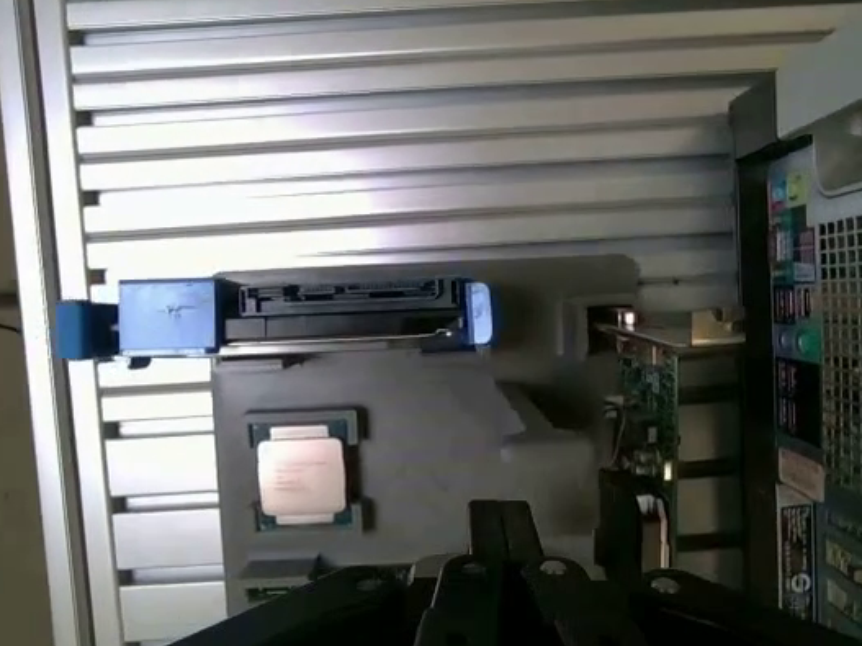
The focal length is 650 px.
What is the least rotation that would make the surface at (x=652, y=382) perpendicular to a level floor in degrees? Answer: 9
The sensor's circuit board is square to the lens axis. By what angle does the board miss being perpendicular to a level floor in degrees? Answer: 87
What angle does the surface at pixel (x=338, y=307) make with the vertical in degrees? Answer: 87
